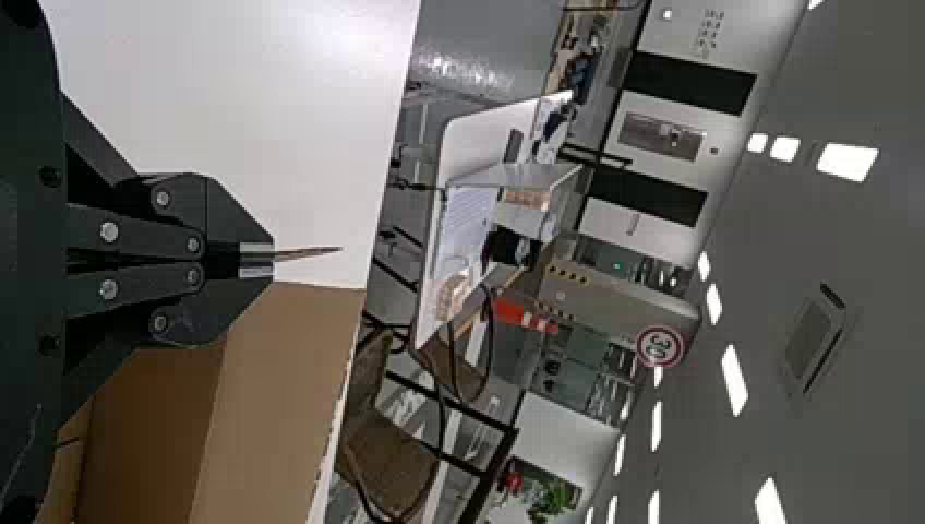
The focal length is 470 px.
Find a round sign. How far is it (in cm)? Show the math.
Pixel: (659, 348)
Edges: (638, 346), (683, 346)
Span in the image = 683 - 638 = 45 px
Actual span ~ 43.1 cm
Depth = focal length * actual span / span in the image = 470 * 43.1 / 45 = 450.2 cm
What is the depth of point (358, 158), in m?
0.53
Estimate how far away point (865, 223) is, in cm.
356.2
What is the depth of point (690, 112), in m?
9.43
